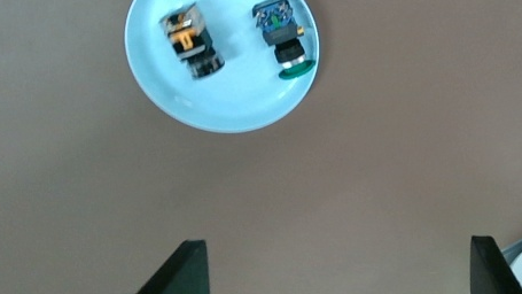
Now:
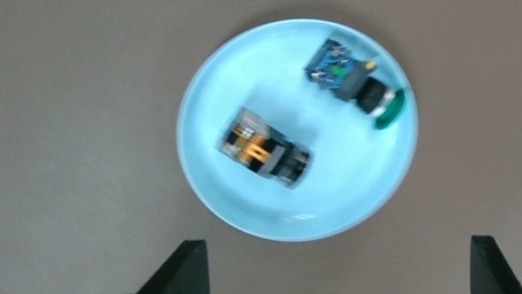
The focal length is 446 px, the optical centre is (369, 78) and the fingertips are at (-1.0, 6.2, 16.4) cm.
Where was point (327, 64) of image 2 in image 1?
[271, 12]
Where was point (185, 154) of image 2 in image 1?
[132, 10]
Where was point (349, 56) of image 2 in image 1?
[289, 16]
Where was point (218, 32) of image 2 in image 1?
out of view
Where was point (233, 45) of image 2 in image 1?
out of view
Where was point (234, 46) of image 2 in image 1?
out of view
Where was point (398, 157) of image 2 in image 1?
[280, 106]
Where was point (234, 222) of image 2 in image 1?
[140, 79]
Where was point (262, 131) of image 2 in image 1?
[197, 28]
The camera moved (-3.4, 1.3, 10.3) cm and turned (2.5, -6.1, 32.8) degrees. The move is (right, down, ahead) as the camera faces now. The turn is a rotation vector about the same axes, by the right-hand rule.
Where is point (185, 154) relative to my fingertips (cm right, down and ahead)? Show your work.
In image 1: (132, 10)
Lens distortion: small, but the parallax is too slight for a reliable depth
Depth by eye ≈ 33.4 cm
Right of the camera = (x - centre x) * depth / focal length = (185 - 369) * 33.4 / 446 = -13.8 cm
Down from the camera = (y - centre y) * depth / focal length = (154 - 78) * 33.4 / 446 = 5.7 cm
Offset = (right, down, depth) - fingertips = (-13.8, 5.7, 33.4) - (-1.0, 6.2, 16.4) = (-12.8, -0.5, 17.0) cm
Would closing now pinch that exact spot? no
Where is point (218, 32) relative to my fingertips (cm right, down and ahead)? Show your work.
In image 1: out of view, so can't triangulate
Depth by eye ≈ 33.6 cm
Right of the camera = (x - centre x) * depth / focal length = (218 - 369) * 33.6 / 446 = -11.4 cm
Down from the camera = (y - centre y) * depth / focal length = (32 - 78) * 33.6 / 446 = -3.5 cm
Offset = (right, down, depth) - fingertips = (-11.4, -3.5, 33.6) - (-1.0, 6.2, 16.4) = (-10.4, -9.7, 17.2) cm
Would closing now pinch that exact spot? no
